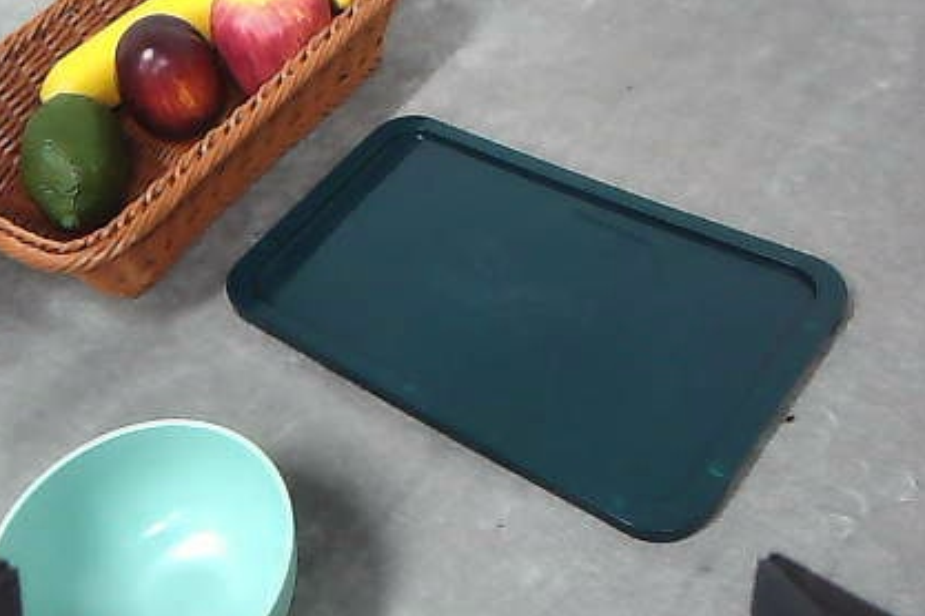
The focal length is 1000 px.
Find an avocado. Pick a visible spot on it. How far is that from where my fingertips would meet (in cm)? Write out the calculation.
Where the fingertips would meet: at (393, 589), depth ≈ 12.3 cm
Avocado: at (74, 154), depth ≈ 50.7 cm
Forward = object depth − fingertip depth = 50.7 − 12.3 = 38.4 cm
Right of the fingertips ≈ -15.9 cm
Down from the fingertips ≈ -12.9 cm
Total distance = √(forward² + right² + down²) = √(38.4² + (-15.9)² + (-12.9)²) = 43.5 cm
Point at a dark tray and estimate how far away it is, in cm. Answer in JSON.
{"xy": [602, 340], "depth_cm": 45.4}
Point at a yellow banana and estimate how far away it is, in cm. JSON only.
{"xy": [85, 69], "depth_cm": 57.6}
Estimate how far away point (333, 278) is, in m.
0.51
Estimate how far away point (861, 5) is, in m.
0.57
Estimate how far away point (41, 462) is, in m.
0.47
